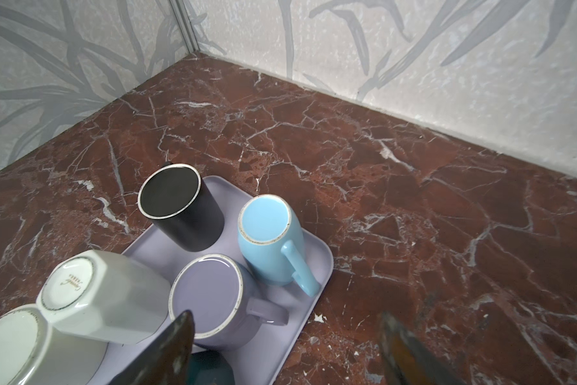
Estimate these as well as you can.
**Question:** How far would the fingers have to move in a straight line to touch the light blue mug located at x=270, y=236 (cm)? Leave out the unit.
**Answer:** 12.6

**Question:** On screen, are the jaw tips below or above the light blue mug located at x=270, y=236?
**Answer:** Below.

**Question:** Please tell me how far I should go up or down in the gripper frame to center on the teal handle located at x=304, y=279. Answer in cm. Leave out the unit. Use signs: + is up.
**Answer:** -9.8

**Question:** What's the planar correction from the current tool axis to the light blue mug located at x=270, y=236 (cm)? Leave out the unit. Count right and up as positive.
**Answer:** -1.5, -4.5

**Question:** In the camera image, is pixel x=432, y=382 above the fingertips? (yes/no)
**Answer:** No.

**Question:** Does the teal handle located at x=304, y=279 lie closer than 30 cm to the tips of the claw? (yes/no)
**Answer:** Yes.

